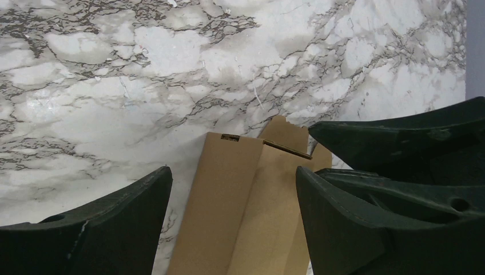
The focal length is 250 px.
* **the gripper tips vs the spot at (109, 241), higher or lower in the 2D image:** higher
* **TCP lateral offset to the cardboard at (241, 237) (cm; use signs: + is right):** 0.5
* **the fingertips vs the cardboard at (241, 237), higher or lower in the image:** higher
